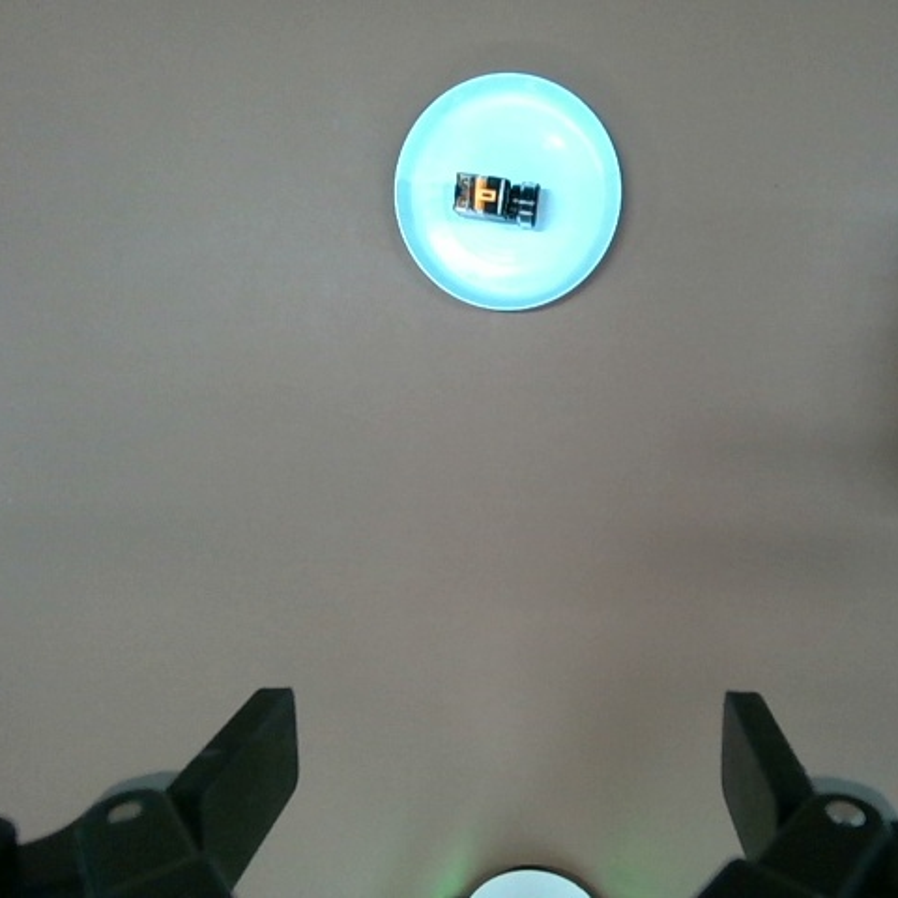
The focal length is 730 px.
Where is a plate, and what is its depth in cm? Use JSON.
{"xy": [509, 126], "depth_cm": 58.8}
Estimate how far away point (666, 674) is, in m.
0.668
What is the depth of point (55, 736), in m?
0.711
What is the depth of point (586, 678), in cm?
67.3
